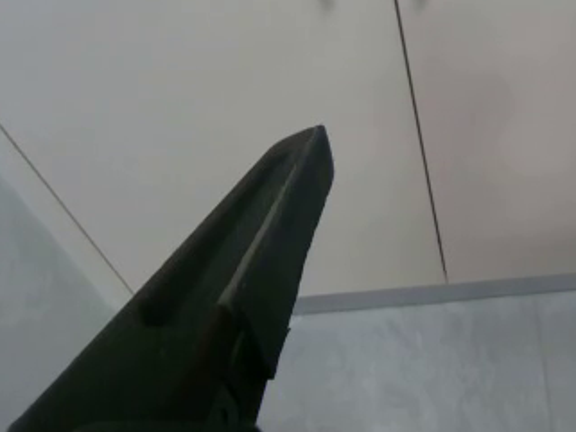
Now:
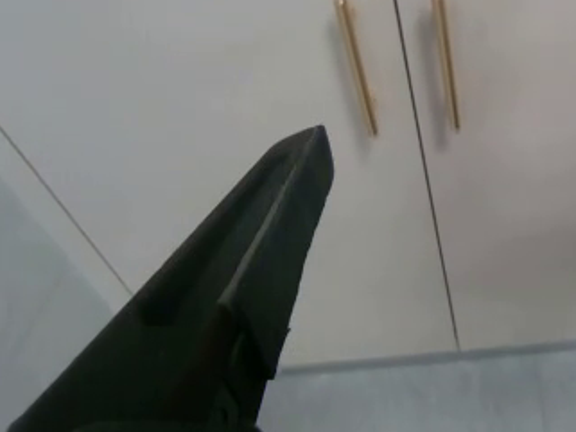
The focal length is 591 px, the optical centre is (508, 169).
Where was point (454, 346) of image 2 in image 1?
[442, 279]
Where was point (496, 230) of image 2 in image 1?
[487, 123]
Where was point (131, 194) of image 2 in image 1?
[46, 60]
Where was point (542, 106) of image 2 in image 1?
out of view
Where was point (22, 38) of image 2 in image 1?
out of view
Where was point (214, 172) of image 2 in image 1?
[145, 31]
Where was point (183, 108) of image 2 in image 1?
out of view
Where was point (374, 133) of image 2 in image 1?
out of view
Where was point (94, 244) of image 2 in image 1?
[7, 130]
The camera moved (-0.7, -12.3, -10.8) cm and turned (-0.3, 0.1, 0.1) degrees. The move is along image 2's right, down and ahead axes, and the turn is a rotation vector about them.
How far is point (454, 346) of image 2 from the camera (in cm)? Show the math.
In image 1: (442, 279)
Lens distortion: small
Corrected for the turn = (442, 279) rotated by (0.3, -0.1, -0.1) degrees = (441, 276)
Disparity in y = 276 - 346 = -70 px
Pixels from centre = 276 - 169 = 107 px
Depth = (focal length × move down - pixels from centre × move ahead) / disparity = (591 × (-12.3) - 107 × (-10.8)) / (-70) = (-7269.3 - (-1155.6)) / (-70) = -6113.7 / (-70) = 87.3 cm
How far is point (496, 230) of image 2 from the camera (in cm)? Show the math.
In image 1: (487, 123)
Lens distortion: small
Corrected for the turn = (487, 123) rotated by (0.3, -0.1, -0.1) degrees = (486, 120)
Disparity in y = 120 - 230 = -110 px
Pixels from centre = 120 - 169 = -49 px
Depth = (focal length × move down - pixels from centre × move ahead) / disparity = (591 × (-12.3) - (-49) × (-10.8)) / (-110) = (-7269.3 - 529.2) / (-110) = -7798.5 / (-110) = 70.9 cm
